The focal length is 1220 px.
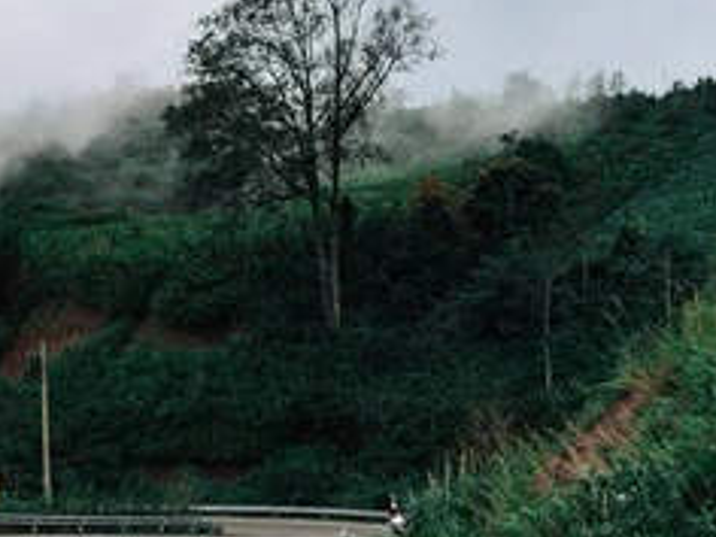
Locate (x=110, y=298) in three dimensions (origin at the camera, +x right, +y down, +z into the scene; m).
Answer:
(-11.83, 1.45, 57.53)

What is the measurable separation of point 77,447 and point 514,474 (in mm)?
29593

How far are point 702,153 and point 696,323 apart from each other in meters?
60.9

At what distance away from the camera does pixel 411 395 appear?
4529cm

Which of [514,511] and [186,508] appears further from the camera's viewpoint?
[186,508]

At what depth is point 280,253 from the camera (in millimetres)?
58082

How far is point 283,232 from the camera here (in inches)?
2359

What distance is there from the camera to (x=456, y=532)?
18581mm

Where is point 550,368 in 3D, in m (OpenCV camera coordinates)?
(6.56, 3.49, 43.41)

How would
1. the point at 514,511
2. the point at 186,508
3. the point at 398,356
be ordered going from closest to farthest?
1. the point at 514,511
2. the point at 186,508
3. the point at 398,356

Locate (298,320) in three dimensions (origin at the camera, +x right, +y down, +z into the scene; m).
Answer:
(-2.58, 2.22, 52.38)

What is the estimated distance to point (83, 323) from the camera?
5782cm

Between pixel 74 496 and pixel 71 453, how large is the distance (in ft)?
17.9

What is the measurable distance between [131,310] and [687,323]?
4102 centimetres

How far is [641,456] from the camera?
15.9 metres

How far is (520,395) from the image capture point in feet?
141

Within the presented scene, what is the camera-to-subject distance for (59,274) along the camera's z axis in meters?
60.4

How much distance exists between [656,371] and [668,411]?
195 cm

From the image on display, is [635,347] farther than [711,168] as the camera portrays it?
No

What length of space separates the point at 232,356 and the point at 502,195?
15.4 meters

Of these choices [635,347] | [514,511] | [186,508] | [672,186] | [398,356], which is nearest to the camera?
[514,511]

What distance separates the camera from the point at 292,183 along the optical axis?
5229 cm

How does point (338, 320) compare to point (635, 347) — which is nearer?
point (635, 347)
